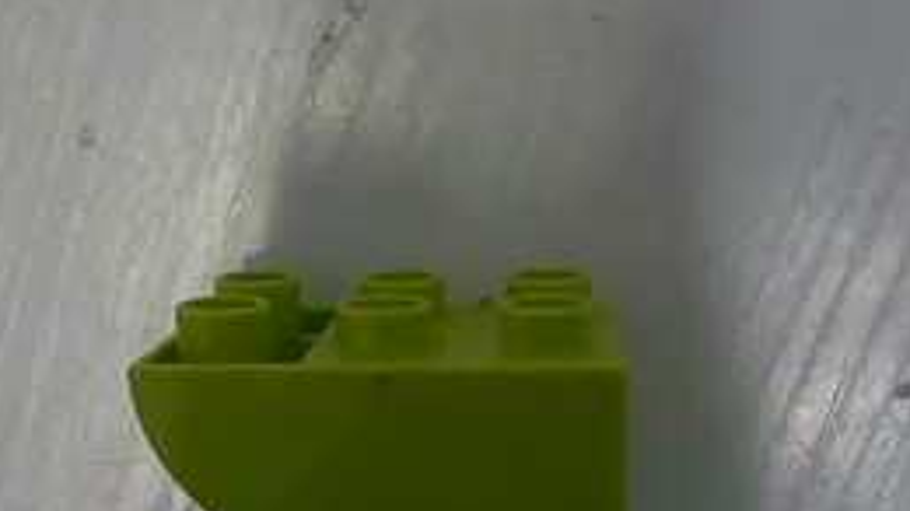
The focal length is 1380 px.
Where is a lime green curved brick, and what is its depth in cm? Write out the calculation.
Position in the image: (400, 421)
Endpoints: (138, 411), (628, 411)
Size in the image = 628 − 138 = 490 px
Actual size ≈ 4.6 cm
Distance from the camera = focal length × actual size ÷ size in the image = 1380 × 4.6 ÷ 490 = 13.0 cm
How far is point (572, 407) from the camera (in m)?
0.127
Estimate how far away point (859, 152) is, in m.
0.152
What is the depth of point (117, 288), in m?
0.158
